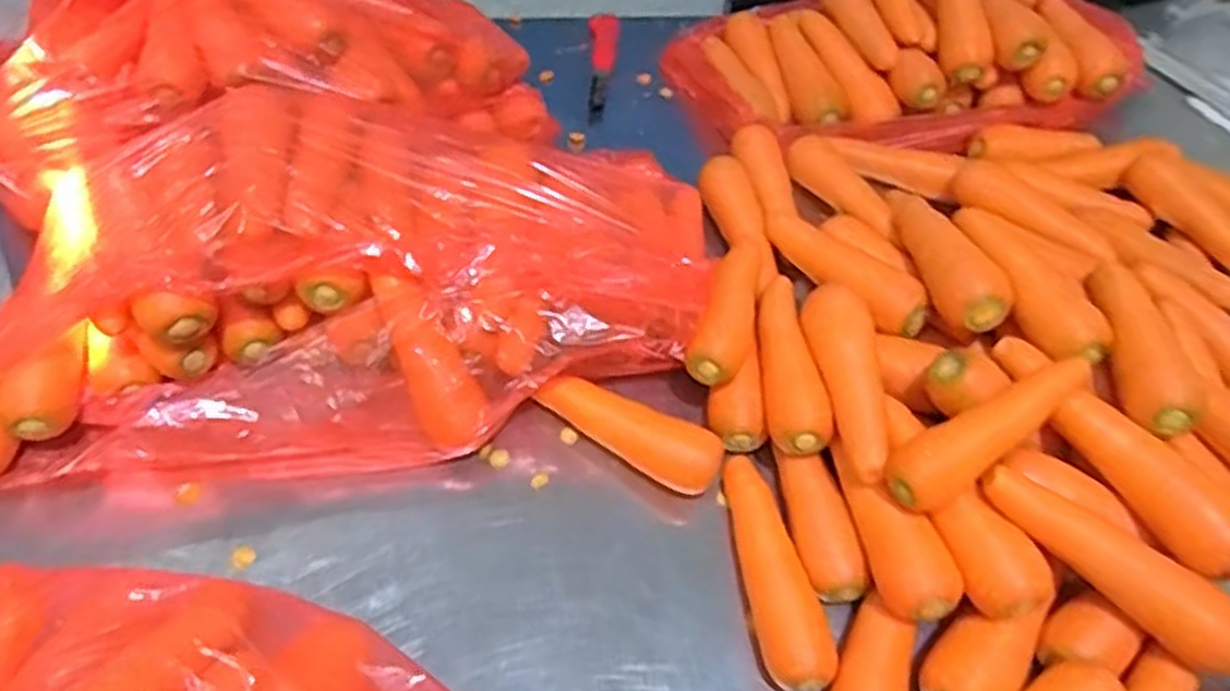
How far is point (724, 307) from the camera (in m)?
0.712
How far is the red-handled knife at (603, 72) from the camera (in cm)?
105.3
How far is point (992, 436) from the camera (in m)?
0.589
